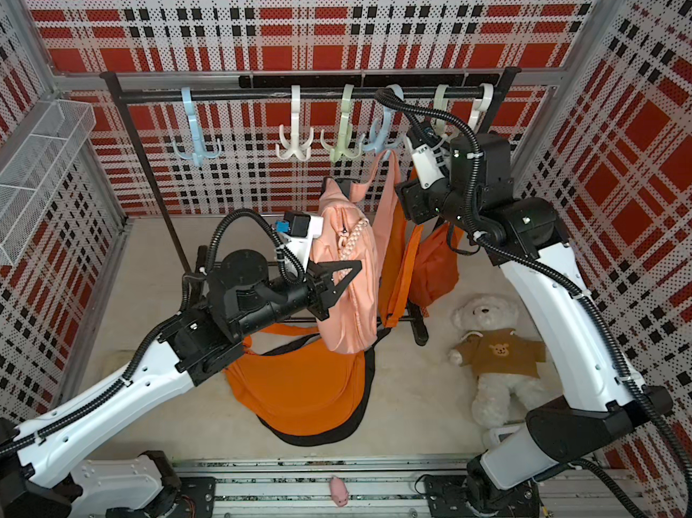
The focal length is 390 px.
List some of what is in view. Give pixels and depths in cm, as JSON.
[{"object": "white wire mesh basket", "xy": [60, 137], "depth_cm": 81.2}]
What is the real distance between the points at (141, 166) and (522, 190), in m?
1.021
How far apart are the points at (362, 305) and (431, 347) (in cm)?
45.7
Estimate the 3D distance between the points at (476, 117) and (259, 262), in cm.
46.7
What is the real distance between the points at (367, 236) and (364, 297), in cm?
9.3
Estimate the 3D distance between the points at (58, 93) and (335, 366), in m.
0.896
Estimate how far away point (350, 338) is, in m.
0.678
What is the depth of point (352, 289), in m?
0.595
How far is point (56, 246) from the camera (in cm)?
95.1
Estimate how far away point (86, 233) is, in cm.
109.4
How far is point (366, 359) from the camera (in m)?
0.909
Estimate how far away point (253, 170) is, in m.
1.166
